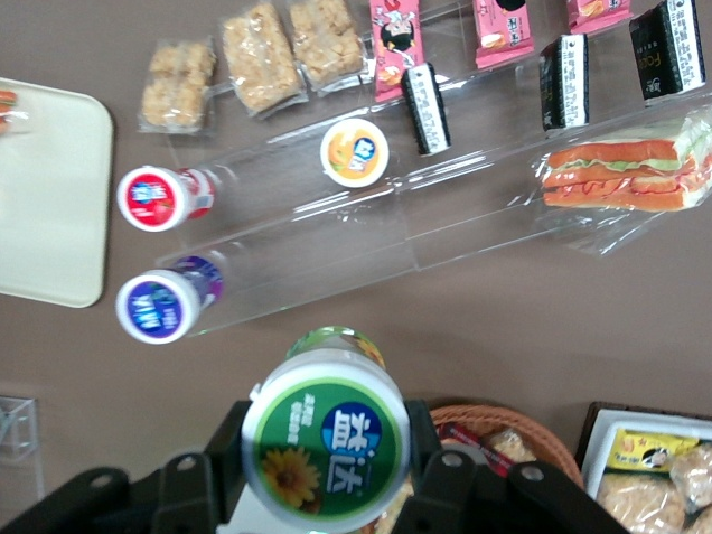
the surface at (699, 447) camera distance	54 cm
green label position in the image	(325, 447)
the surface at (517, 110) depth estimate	50 cm
